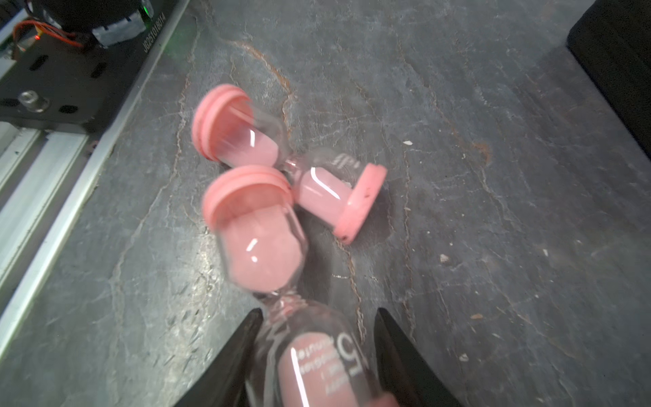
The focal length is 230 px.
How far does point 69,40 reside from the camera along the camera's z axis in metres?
0.161

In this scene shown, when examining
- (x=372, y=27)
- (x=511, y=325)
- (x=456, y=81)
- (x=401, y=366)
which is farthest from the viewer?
(x=372, y=27)

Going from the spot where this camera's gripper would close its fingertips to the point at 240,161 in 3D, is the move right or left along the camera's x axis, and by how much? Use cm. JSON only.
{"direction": "left", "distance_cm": 4.3}

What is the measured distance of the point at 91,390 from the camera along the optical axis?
0.097m

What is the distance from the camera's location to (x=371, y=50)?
214mm

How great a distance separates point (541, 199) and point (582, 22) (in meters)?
0.208

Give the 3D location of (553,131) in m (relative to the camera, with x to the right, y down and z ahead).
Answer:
(0.195, -0.052, 0.190)

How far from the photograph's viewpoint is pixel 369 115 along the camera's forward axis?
17.9 cm

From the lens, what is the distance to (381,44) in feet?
0.719

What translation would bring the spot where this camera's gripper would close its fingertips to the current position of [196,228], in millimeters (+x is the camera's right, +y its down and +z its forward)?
(-71, -35, 35)

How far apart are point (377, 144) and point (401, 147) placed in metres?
0.018

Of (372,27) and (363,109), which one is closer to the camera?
(363,109)

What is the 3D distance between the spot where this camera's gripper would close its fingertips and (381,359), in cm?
3.1

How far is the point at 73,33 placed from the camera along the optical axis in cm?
16.4

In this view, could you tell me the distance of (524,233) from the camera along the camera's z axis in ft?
0.486

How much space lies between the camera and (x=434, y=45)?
8.91 inches

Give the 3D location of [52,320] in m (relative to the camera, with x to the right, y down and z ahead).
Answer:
(-0.125, 0.053, 0.106)

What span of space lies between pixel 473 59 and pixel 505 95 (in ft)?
0.155

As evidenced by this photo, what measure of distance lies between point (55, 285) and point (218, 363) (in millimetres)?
109

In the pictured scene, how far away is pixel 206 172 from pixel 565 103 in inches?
12.16

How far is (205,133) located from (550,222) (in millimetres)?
221

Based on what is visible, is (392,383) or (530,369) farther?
(530,369)

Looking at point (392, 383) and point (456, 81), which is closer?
point (392, 383)

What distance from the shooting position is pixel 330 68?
198 mm

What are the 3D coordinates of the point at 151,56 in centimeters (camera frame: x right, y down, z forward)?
(-13.8, -10.7, 18.4)

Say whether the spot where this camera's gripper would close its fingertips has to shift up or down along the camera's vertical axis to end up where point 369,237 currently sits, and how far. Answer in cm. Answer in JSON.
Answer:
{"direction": "up", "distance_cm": 2.8}

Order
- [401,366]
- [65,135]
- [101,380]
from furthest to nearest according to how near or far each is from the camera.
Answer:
[65,135], [101,380], [401,366]
